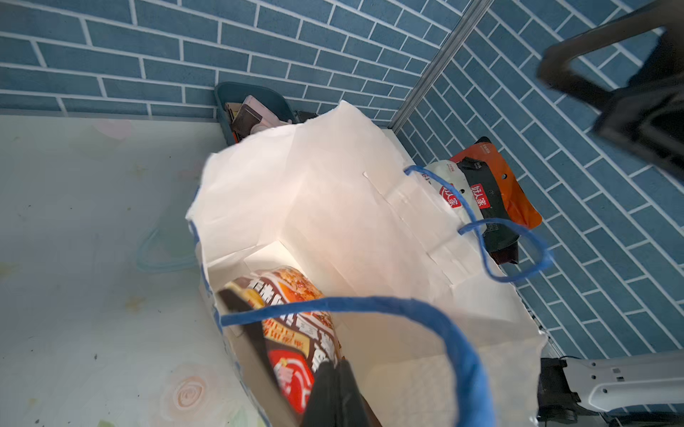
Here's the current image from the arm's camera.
| farthest of the spot at pixel (602, 231) and the spot at pixel (179, 53) | the spot at pixel (602, 231) |
| straight-line distance the spot at pixel (318, 209) to the spot at pixel (156, 326) | 26cm |
| foreground pick, the spot at pixel (156, 326) vs the spot at pixel (144, 163) | the spot at pixel (156, 326) |
| sensor-to-spot at pixel (60, 358) distance | 26cm |
| distance from the spot at pixel (72, 142) to the spot at pixel (602, 231) | 108cm |
| the spot at pixel (72, 142) vs the spot at pixel (318, 209) farther | the spot at pixel (72, 142) |
| the spot at pixel (60, 358) distance from the spot at pixel (179, 53) | 45cm |
